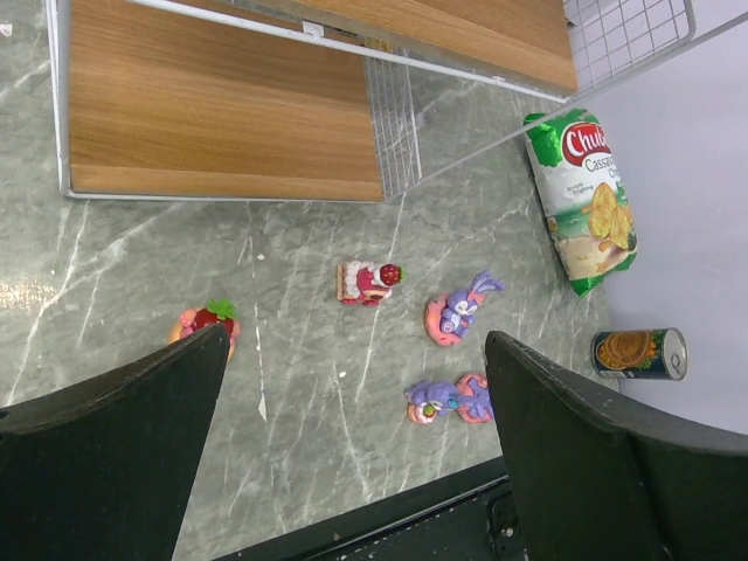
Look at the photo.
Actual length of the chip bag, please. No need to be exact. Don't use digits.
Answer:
twenty-three centimetres
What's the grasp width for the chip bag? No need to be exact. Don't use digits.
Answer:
twelve centimetres
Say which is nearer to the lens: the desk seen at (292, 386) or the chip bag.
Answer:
the desk
